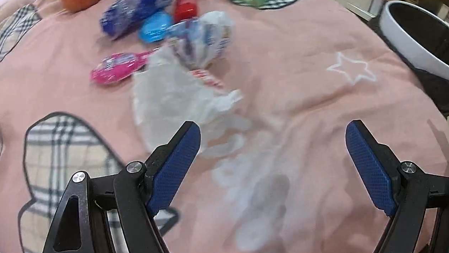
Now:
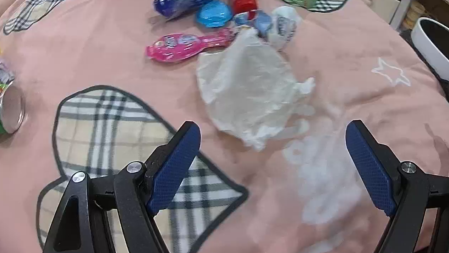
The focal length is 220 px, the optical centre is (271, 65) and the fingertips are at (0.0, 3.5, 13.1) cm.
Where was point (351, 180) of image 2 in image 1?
[291, 202]
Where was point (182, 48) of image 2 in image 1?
[121, 68]
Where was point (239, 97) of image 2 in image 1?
[158, 118]
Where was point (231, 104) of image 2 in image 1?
[153, 125]
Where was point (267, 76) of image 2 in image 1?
[178, 96]
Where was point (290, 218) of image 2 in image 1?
[222, 243]
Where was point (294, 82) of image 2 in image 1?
[210, 98]
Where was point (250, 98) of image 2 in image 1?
[167, 119]
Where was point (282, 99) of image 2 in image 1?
[196, 119]
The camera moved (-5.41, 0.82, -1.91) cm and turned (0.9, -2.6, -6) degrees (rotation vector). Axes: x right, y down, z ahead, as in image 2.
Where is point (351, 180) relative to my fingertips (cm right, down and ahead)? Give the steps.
Match in image 1: (291, 202)
Lens distortion: too large to triangulate
Depth by eye ≈ 15.2 cm
Right of the camera ≈ 6.6 cm
Down from the camera ≈ 9.3 cm
Offset = (right, down, depth) − fingertips = (6.6, 9.3, 15.2) − (0.0, 3.5, 13.1) = (6.6, 5.8, 2.1) cm
Would closing now pinch that exact spot? no
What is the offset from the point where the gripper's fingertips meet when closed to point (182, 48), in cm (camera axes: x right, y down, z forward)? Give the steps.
Match in image 1: (121, 68)
Lens distortion: too large to triangulate
Depth by eye ≈ 20.9 cm
Right of the camera ≈ -8.9 cm
Down from the camera ≈ -1.7 cm
Offset = (right, down, depth) − fingertips = (-8.9, -1.7, 20.9) − (0.0, 3.5, 13.1) = (-8.9, -5.2, 7.8) cm
Would closing now pinch that exact spot? no
